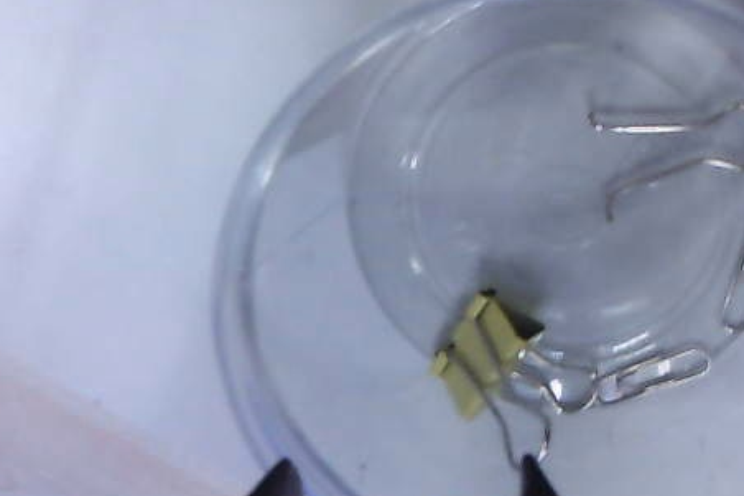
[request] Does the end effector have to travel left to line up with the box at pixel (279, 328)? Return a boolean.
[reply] True
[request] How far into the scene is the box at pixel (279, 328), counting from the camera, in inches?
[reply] The depth is 7.2 inches.
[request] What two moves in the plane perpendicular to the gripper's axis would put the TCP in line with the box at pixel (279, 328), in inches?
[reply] It's 1.7 inches to the left and 1.8 inches down.
